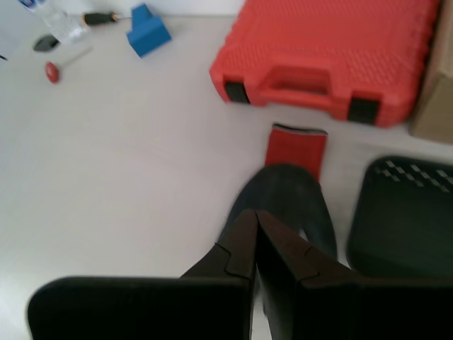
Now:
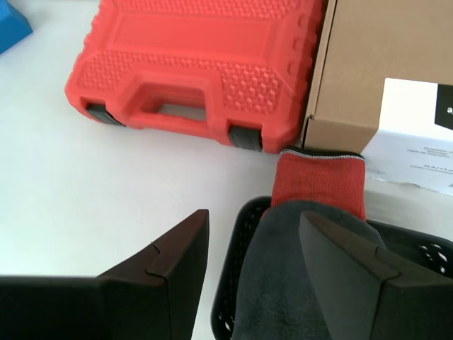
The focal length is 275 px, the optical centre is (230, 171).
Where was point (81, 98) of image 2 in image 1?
[224, 75]
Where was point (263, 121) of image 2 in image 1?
[385, 91]
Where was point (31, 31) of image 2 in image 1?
[170, 38]
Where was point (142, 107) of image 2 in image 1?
[271, 86]
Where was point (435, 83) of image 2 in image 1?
out of view
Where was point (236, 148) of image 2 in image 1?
[345, 122]
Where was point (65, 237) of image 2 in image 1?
[191, 187]
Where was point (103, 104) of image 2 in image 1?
[240, 81]
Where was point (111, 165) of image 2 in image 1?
[234, 134]
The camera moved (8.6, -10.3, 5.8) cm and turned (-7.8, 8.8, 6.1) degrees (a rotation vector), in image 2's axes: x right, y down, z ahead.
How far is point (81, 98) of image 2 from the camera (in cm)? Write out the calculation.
Match in image 1: (224, 75)
Lens distortion: small
With the camera's turn undone = (224, 75) rotated by (7.8, -8.8, -6.1) degrees = (166, 32)
Shift in x = 166 - 81 = 85 px
Pixels from centre = 166 - 230 = -64 px
Depth = (focal length * move right - pixels from centre * move ahead) / shift = (275 * 8.6 - (-64) * 5.8) / 85 = (2365 - (-371.2)) / 85 = 2736.2 / 85 = 32.2 cm
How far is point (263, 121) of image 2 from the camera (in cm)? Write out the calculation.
Match in image 1: (385, 91)
Lens distortion: small
With the camera's turn undone = (385, 91) rotated by (7.8, -8.8, -6.1) degrees = (329, 42)
Shift in y = 42 - 121 = -79 px
Pixels from centre = 42 - 171 = -129 px
Depth = (focal length * move down - pixels from centre * move ahead) / shift = (275 * (-10.3) - (-129) * 5.8) / (-79) = (-2832.5 - (-748.2)) / (-79) = -2084.3 / (-79) = 26.4 cm
